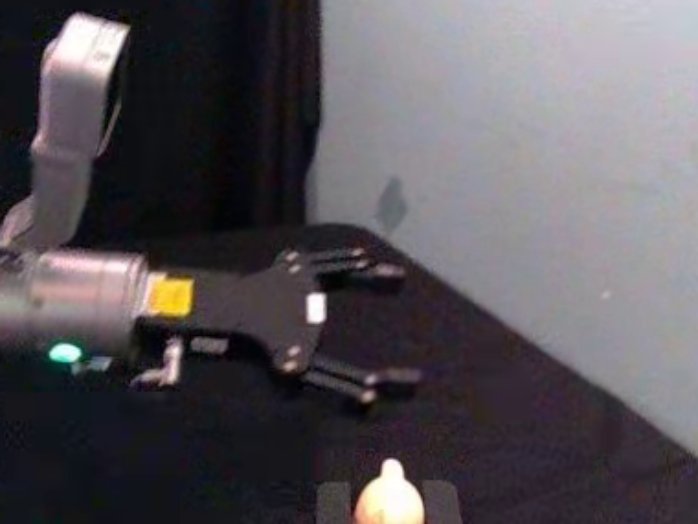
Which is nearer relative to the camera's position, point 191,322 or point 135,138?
point 191,322

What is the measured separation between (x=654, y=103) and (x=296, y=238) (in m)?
0.474

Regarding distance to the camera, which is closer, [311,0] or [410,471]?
[410,471]

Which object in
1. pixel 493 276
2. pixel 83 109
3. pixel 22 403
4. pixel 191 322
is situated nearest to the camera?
pixel 83 109

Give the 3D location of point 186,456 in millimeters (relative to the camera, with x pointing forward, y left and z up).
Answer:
(474, 107, -128)

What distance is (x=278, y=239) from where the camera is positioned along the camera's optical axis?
0.876 meters

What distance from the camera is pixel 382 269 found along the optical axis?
1.423 feet

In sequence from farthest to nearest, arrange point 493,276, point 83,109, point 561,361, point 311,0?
point 311,0
point 493,276
point 561,361
point 83,109

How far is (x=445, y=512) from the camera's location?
0.147m

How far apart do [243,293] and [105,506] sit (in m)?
0.156

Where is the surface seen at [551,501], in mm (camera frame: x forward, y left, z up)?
(454, -129, -152)

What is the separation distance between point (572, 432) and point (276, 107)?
62.3 centimetres

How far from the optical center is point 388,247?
861mm

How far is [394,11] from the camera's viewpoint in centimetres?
80.6

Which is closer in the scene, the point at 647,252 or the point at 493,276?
the point at 647,252

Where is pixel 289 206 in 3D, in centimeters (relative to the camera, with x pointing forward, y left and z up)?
(104.7, 8.6, 7.9)

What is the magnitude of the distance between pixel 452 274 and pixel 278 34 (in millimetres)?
413

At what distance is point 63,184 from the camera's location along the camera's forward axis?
310mm

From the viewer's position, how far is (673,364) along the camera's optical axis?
0.527 m

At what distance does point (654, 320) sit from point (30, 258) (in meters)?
0.429

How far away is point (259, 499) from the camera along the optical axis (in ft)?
1.445

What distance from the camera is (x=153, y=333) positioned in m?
0.373

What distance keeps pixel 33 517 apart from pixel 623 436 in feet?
1.303
